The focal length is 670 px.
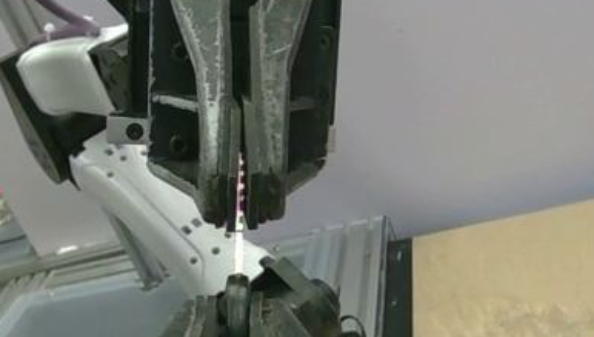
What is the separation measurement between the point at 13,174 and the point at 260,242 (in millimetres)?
448

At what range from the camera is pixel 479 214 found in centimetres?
75.6

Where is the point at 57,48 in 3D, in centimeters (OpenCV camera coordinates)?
(-17.4, -8.7, 47.1)

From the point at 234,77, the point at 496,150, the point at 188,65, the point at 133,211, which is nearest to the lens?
the point at 234,77

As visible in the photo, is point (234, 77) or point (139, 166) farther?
point (139, 166)

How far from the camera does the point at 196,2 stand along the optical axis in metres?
0.181

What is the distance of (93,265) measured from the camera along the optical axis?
3.173 feet

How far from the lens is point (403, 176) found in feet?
2.463

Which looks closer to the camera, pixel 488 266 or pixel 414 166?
pixel 488 266

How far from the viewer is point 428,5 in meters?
0.656

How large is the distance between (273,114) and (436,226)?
2.116ft

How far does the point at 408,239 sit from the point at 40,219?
24.45 inches

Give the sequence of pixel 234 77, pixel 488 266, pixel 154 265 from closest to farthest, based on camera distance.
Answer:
1. pixel 234 77
2. pixel 488 266
3. pixel 154 265

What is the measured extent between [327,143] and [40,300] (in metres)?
0.817

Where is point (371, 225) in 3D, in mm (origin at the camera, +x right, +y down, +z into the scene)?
(85, 66, 786)

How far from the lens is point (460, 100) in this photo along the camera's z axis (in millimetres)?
697

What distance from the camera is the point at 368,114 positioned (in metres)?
0.721

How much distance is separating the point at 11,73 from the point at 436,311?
1.414 feet

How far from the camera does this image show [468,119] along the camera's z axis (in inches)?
27.75

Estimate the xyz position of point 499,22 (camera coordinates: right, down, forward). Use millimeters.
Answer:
(192, -140, 653)

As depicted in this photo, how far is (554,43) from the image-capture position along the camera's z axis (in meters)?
0.655

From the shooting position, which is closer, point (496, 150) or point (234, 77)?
point (234, 77)

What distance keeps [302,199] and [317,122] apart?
1.891 feet
